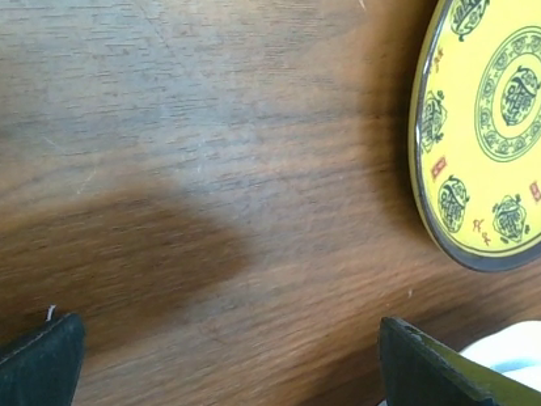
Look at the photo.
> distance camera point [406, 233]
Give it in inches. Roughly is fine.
Around 8 inches.
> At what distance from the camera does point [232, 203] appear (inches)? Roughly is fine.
Close to 7 inches.
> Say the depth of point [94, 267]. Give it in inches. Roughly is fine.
6 inches.
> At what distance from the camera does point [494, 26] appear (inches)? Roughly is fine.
Roughly 8 inches from the viewpoint.
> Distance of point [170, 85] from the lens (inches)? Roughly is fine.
I'd say 6 inches.
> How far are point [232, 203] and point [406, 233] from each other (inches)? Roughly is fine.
roughly 3 inches
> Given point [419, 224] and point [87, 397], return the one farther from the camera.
It would be point [419, 224].
